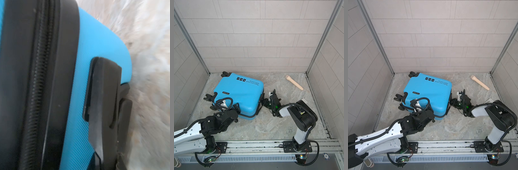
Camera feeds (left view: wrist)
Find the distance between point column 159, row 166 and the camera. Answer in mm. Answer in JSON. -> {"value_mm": 85}
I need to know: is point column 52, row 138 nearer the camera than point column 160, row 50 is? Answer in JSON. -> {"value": true}
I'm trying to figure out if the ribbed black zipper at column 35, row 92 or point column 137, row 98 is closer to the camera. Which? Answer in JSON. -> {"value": "ribbed black zipper at column 35, row 92"}
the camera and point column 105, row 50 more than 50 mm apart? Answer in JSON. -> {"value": true}
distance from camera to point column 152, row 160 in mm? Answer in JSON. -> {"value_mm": 92}
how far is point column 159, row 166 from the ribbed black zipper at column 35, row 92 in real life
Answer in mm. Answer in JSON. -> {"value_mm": 120}
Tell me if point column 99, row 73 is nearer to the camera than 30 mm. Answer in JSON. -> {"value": false}
